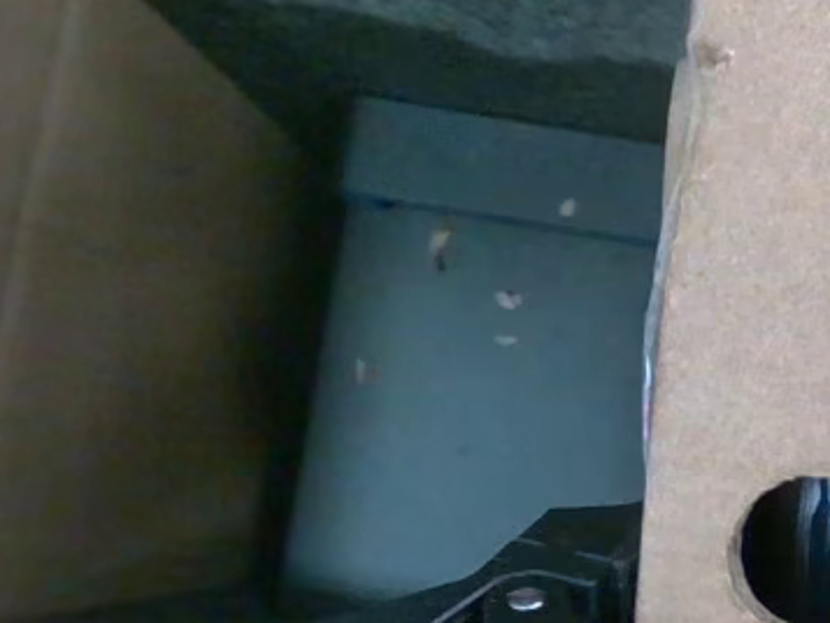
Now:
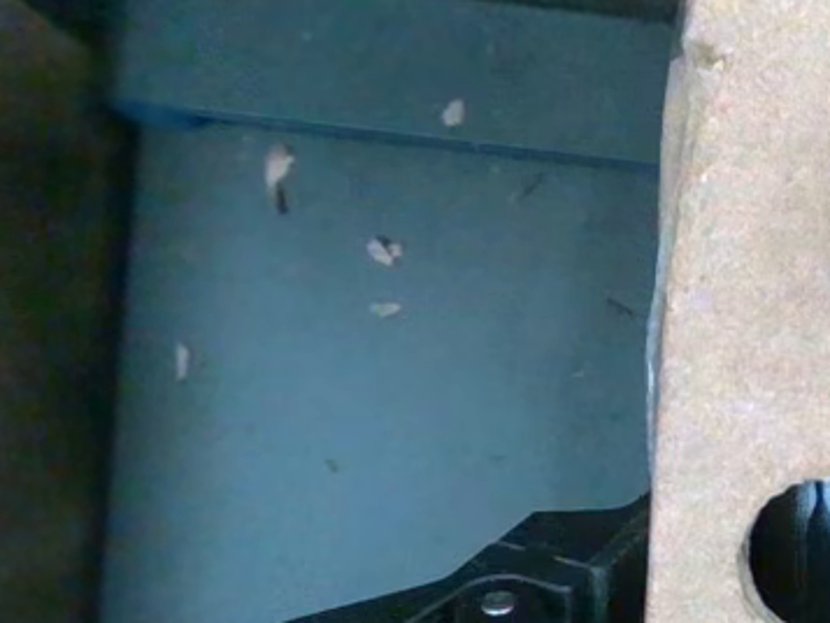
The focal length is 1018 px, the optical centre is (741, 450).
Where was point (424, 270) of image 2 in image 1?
[537, 314]
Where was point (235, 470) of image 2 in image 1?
[394, 448]
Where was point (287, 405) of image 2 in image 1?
[434, 405]
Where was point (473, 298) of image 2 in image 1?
[568, 337]
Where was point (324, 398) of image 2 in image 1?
[460, 401]
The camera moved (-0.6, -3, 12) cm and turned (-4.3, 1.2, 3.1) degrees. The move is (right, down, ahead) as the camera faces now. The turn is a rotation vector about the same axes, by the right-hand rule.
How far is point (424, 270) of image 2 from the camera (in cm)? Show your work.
Match in image 1: (537, 314)
Lens distortion: small
With the camera's turn undone = (537, 314) rotated by (4.3, -1.2, -3.1) degrees = (503, 247)
Parallax in x = 503 − 424 = 79 px
Pixels from centre = 503 − 741 = -238 px
Depth = (focal length × move right − pixels from centre × move ahead) ÷ parallax = (1018 × (-0.6) − (-238) × 12) ÷ 79 = (-610.8 − (-2856)) ÷ 79 = 2245.2 ÷ 79 = 28.4 cm
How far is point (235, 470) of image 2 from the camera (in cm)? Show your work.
Match in image 1: (394, 448)
Lens distortion: small
With the camera's turn undone = (394, 448) rotated by (4.3, -1.2, -3.1) degrees = (368, 391)
Parallax in x = 368 − 235 = 133 px
Pixels from centre = 368 − 741 = -373 px
Depth = (focal length × move right − pixels from centre × move ahead) ÷ parallax = (1018 × (-0.6) − (-373) × 12) ÷ 133 = (-610.8 − (-4476)) ÷ 133 = 3865.2 ÷ 133 = 29.1 cm
